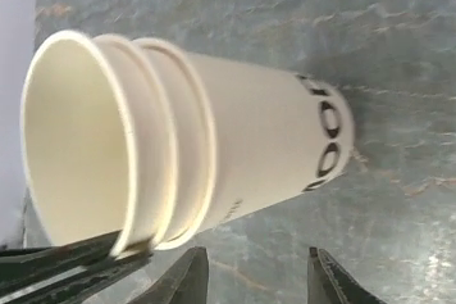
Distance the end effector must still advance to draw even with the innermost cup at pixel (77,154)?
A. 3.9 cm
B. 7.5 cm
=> B
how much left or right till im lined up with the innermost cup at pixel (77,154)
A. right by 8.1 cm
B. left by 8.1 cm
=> B
